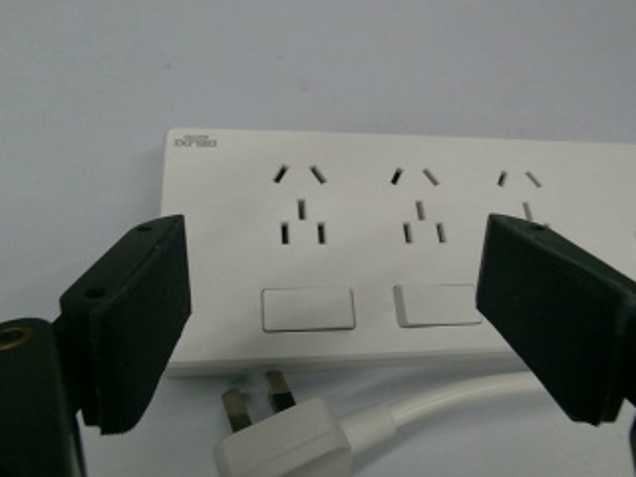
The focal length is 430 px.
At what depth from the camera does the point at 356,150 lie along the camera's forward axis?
166mm

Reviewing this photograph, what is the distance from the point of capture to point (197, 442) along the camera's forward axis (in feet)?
0.458

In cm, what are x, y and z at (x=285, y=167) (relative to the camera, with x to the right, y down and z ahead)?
(-1.2, -2.6, 15.9)

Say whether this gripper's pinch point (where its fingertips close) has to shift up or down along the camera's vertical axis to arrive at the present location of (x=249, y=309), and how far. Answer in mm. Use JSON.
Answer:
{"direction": "down", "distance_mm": 20}

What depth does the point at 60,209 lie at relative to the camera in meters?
0.163

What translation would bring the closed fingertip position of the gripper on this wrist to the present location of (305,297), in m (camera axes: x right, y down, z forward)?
(-0.011, 0.017, 0.027)

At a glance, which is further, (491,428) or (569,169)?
(569,169)

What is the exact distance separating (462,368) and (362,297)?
0.053 metres

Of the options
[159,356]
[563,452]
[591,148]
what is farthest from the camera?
[591,148]

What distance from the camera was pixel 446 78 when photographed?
0.722 ft

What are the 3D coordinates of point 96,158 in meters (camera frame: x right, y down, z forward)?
(-0.091, -0.033, 0.174)

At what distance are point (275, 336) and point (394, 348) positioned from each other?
0.124 ft

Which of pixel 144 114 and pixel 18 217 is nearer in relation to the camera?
pixel 18 217

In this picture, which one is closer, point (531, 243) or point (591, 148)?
point (531, 243)

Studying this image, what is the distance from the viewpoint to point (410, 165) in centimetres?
16.6

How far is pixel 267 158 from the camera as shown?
6.24 inches

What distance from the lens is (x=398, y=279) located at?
14.6 cm

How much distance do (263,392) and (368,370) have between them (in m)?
0.038

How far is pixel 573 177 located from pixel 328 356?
0.124 metres

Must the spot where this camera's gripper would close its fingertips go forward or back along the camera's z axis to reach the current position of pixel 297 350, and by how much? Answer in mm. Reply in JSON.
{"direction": "forward", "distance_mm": 21}

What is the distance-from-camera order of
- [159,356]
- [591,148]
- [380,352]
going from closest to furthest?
[159,356] → [380,352] → [591,148]

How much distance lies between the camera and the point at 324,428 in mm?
117

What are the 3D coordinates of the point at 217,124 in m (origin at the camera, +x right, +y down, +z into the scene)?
(-0.045, -0.051, 0.190)

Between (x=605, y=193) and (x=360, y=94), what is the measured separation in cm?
11.3

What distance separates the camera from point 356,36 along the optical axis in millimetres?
224

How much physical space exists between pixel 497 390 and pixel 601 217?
82mm

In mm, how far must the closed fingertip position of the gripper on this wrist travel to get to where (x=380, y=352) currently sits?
43
